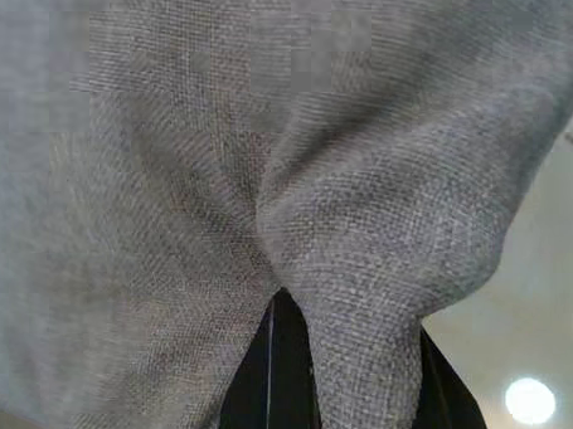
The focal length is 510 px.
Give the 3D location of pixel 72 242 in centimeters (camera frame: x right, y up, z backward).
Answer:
(-4.8, -0.6, -11.5)

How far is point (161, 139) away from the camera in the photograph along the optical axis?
104 millimetres

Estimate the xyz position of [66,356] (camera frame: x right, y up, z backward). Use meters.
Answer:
(-0.053, -0.034, -0.121)

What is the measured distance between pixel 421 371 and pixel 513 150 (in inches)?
1.38

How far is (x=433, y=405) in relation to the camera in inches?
2.63

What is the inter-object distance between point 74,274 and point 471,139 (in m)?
0.090

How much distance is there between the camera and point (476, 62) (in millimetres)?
80

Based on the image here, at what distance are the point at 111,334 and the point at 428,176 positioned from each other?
0.080 metres

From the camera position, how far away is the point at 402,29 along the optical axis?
79 millimetres

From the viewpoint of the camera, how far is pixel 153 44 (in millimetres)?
100

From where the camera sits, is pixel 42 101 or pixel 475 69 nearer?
pixel 475 69

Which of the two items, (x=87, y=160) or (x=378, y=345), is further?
(x=87, y=160)

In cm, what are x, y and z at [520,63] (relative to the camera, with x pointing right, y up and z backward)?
(3.7, 2.4, -8.1)

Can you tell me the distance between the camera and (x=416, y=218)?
71mm

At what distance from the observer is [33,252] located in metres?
0.121

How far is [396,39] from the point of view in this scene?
7.9 centimetres

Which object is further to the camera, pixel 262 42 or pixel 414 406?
pixel 262 42

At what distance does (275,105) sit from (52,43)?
5.3cm

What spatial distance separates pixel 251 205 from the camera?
0.104 metres

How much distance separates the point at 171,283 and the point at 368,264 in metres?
0.055
